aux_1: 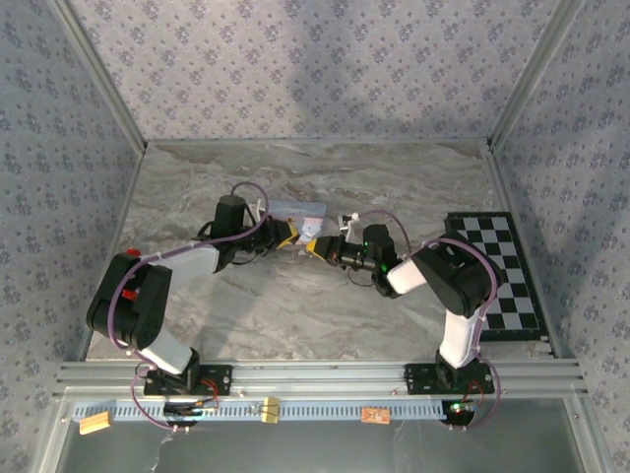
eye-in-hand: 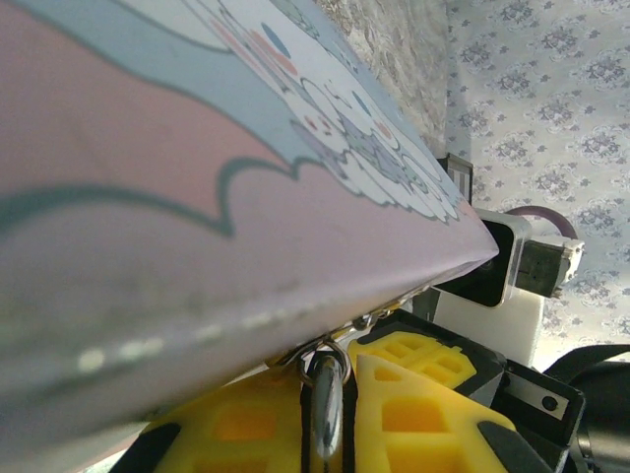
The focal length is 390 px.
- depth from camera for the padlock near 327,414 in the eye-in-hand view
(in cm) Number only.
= 6.2
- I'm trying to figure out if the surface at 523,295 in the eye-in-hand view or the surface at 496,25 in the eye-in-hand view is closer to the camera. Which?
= surface at 523,295 in the eye-in-hand view
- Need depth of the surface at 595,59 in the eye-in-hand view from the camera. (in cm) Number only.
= 60.2
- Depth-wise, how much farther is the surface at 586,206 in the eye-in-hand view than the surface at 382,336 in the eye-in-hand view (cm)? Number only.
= 44.8
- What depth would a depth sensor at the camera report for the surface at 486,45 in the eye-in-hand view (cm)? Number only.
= 68.0
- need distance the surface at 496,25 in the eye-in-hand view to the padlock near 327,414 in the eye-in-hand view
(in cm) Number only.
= 78.9
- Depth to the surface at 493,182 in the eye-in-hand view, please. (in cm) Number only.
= 69.0
